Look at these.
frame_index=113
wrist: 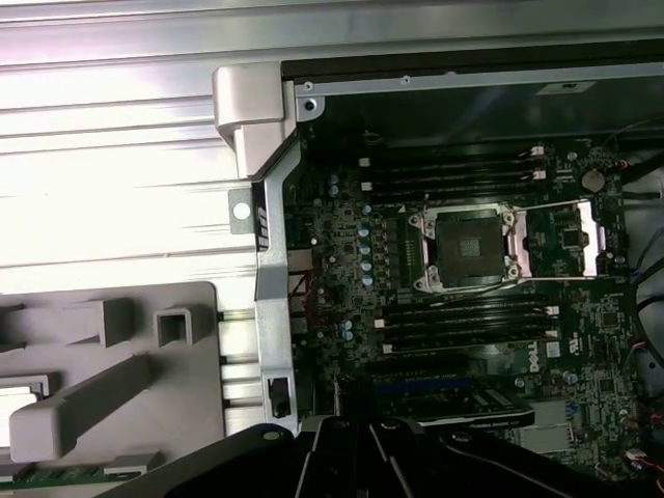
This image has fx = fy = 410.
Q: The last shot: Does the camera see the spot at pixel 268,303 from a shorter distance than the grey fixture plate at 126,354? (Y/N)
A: Y.
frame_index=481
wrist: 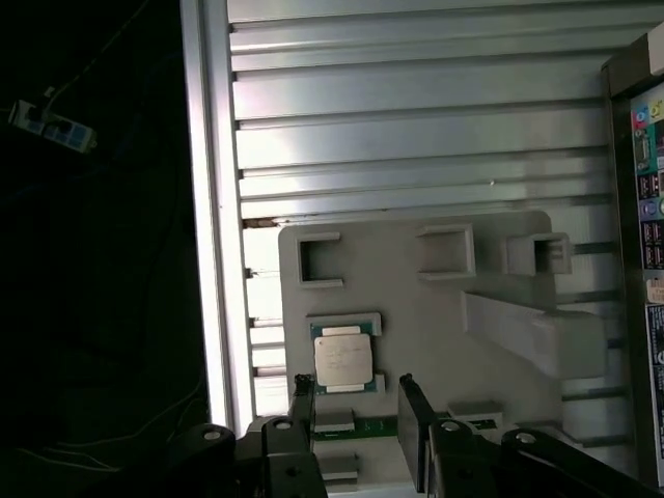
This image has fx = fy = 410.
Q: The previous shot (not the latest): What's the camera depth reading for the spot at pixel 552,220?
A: 0.360 m.
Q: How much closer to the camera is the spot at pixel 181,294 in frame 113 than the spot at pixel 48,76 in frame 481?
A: 0.766 m.
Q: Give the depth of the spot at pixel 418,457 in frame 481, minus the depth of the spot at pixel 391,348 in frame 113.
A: -0.224 m.
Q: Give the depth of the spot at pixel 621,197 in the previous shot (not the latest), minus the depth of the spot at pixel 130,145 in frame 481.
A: -0.775 m.
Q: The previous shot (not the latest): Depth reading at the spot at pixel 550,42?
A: 0.374 m.
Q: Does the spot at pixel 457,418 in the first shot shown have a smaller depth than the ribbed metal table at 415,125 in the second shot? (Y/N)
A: Y.
